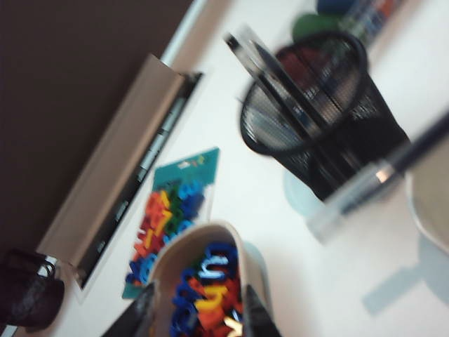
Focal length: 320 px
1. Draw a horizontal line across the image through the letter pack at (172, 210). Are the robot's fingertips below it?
Yes.
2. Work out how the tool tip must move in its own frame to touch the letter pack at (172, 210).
2.5 inches left; 5.9 inches down; 9.7 inches forward.
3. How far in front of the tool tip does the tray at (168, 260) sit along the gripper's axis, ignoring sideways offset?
6.1 inches forward.
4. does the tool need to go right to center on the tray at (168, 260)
no
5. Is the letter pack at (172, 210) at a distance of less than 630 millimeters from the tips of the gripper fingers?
yes
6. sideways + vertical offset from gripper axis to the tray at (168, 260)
2.0 inches left; 5.5 inches down.
